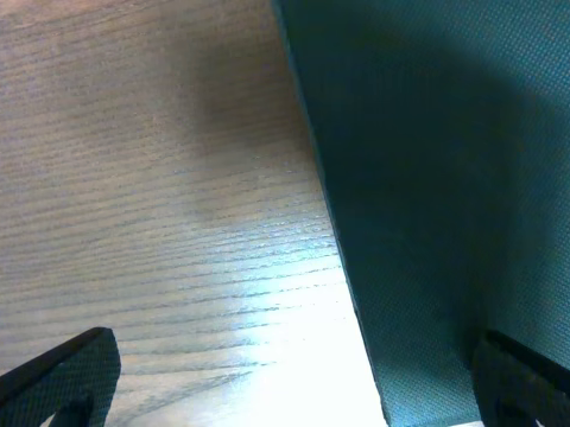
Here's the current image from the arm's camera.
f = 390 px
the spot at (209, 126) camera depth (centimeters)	17
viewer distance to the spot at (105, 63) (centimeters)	17
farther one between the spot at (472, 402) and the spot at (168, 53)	spot at (168, 53)
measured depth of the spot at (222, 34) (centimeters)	17
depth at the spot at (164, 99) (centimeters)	17
